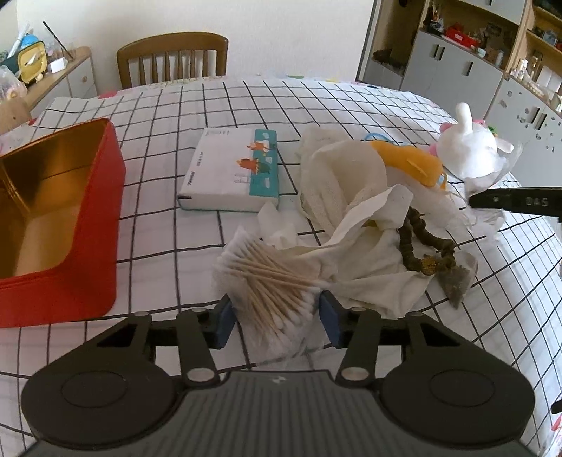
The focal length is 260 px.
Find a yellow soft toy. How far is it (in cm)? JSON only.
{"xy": [411, 162], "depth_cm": 25.0}
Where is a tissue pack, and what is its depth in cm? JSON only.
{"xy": [231, 168], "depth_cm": 22.8}
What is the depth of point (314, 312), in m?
0.150
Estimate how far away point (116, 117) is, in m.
0.318
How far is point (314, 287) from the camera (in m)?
0.154
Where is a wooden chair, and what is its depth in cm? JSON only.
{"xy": [172, 43], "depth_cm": 73.3}
